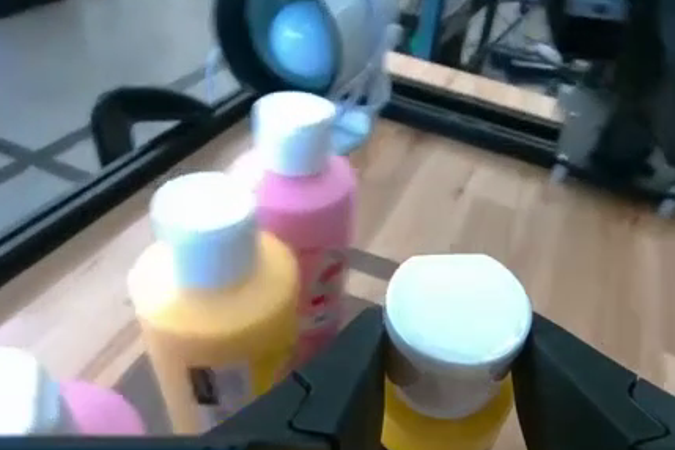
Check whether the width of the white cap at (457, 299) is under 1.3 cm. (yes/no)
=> No.
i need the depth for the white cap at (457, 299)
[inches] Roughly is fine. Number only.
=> 4
